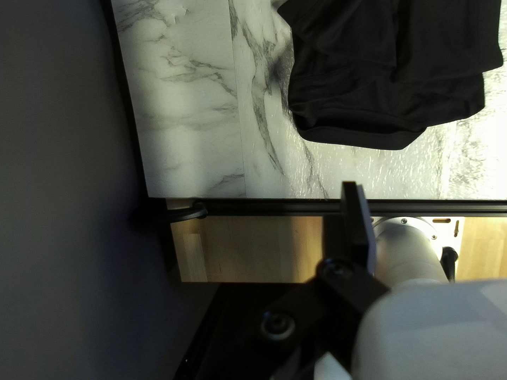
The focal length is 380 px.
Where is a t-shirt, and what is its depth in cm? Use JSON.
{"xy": [395, 56], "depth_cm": 48.0}
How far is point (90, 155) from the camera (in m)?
0.497
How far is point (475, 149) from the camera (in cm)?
54.7
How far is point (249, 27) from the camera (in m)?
0.502
